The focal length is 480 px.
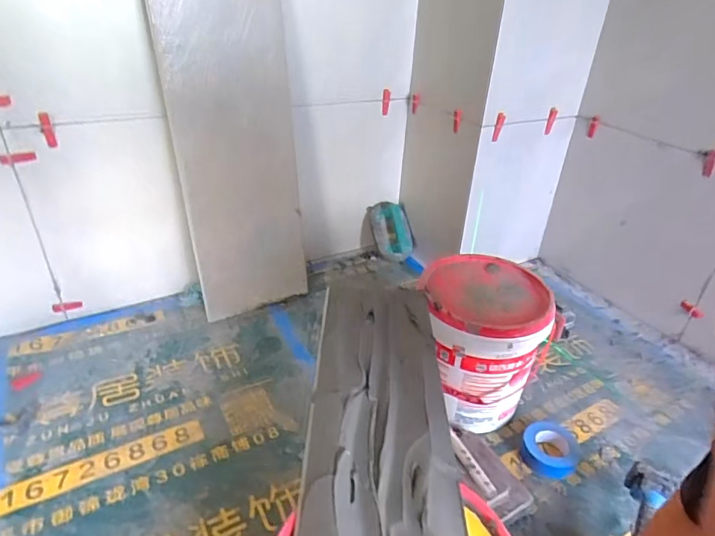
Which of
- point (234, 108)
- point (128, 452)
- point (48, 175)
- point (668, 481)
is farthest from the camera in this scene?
point (234, 108)

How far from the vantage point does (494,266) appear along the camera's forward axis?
1203 mm

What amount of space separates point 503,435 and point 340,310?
0.558 meters

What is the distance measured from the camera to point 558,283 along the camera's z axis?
5.867ft

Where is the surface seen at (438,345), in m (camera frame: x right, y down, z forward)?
(0.181, 0.171, 1.041)

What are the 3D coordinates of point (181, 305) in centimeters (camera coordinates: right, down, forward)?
(-53.1, 11.5, 147.9)

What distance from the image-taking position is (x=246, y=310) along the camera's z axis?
1.500 metres

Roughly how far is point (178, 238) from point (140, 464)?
669 mm

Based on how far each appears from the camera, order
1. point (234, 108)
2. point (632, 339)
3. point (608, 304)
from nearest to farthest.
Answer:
point (234, 108), point (632, 339), point (608, 304)

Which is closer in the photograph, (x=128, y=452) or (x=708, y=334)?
(x=128, y=452)

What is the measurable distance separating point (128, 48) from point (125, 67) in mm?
44

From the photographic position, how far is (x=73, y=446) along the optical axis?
1.091 metres

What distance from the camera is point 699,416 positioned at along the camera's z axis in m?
1.206

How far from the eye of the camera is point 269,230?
1.559 meters

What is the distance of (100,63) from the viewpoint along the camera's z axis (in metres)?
1.109

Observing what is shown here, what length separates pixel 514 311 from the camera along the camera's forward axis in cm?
104.1

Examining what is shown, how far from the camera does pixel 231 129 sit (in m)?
1.360

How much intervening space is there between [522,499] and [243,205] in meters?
1.093

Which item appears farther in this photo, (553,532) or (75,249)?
(75,249)

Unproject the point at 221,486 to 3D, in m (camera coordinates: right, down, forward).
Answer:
(-0.284, 0.459, 1.016)

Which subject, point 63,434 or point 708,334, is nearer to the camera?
point 63,434

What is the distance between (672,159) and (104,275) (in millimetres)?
1741

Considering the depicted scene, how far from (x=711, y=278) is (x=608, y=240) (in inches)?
13.18
